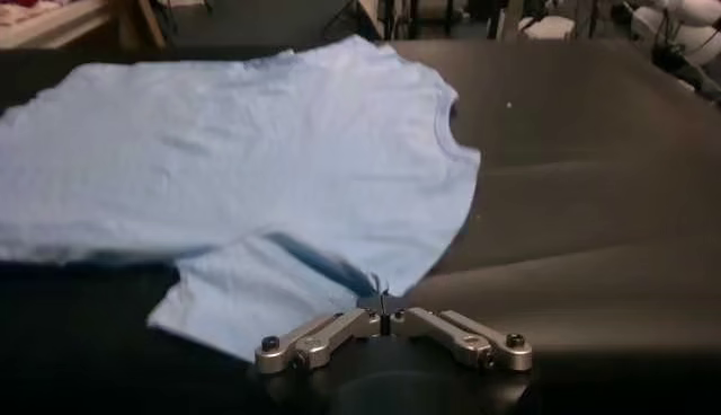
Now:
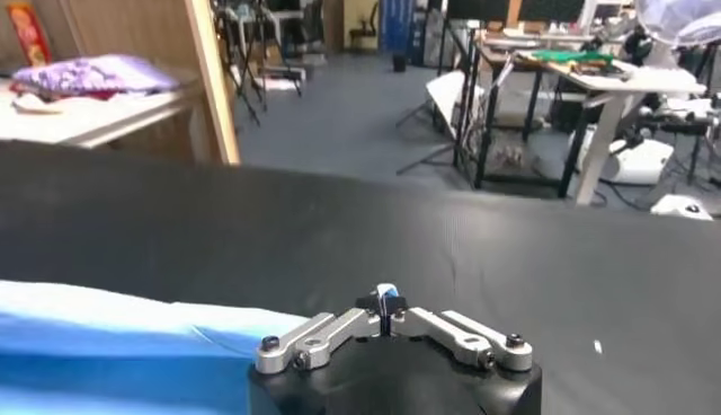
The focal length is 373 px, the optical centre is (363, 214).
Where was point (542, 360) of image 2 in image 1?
[473, 116]
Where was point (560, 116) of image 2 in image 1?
[477, 8]
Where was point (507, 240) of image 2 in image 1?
[444, 65]
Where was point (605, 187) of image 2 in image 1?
hidden
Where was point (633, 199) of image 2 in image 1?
hidden
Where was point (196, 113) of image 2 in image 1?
[123, 23]
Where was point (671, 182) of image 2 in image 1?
hidden
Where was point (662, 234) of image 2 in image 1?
[547, 49]
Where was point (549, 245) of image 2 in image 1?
[472, 64]
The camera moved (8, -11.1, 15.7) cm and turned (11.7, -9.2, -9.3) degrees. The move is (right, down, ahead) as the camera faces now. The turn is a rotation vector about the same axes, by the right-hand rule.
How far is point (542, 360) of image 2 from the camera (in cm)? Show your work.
In image 1: (473, 116)
Lens distortion: small
With the camera's turn undone = (473, 116) rotated by (-11.7, 9.2, 9.3) degrees = (547, 215)
Parallax in y = 215 - 360 = -145 px
Pixels from centre = 215 - 214 = 1 px
Depth = (focal length * move down - pixels from centre * move ahead) / parallax = (373 * (-11.1) - 1 * 15.7) / (-145) = (-4140.3 - 15.7) / (-145) = -4156 / (-145) = 28.7 cm
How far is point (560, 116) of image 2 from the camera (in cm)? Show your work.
In image 1: (477, 8)
Lens distortion: small
With the camera's turn undone = (477, 8) rotated by (-11.7, 9.2, 9.3) degrees = (560, 113)
Parallax in y = 113 - 116 = -3 px, too small to triangulate
Depth: about 342.7 cm
